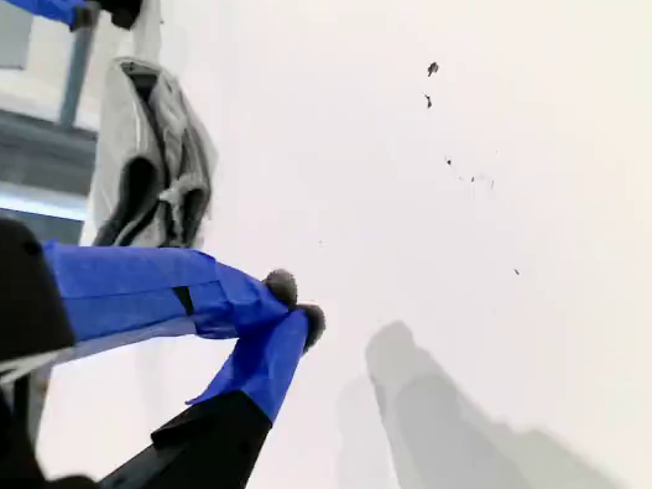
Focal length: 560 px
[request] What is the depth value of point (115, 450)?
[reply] 42.0 centimeters.
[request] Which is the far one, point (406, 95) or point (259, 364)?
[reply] Point (406, 95).
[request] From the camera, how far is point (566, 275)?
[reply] 11.5 centimeters.
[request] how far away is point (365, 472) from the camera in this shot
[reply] 16.3 centimeters.
